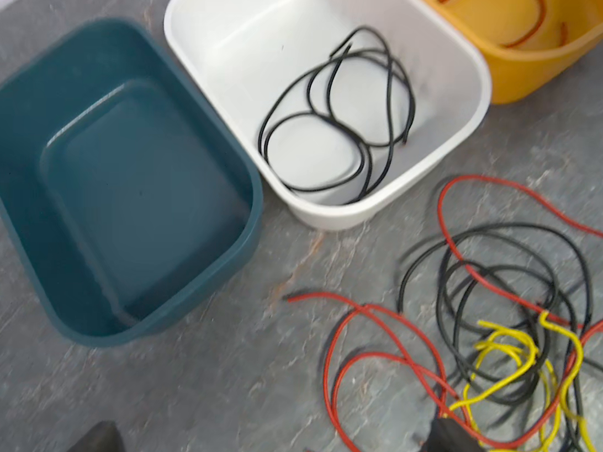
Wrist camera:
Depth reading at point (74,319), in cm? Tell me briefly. Point (74,319) appears at a camera distance of 23.6 centimeters.
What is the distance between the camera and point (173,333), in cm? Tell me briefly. Point (173,333) lies at roughly 28.3 centimeters from the camera.
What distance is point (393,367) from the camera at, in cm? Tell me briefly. Relative to the camera, point (393,367) sits at a depth of 26.7 centimeters.
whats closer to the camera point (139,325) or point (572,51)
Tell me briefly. Of point (139,325) and point (572,51), the lower depth value goes to point (139,325).
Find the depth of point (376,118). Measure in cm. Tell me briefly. The depth of point (376,118) is 32.7 centimeters.
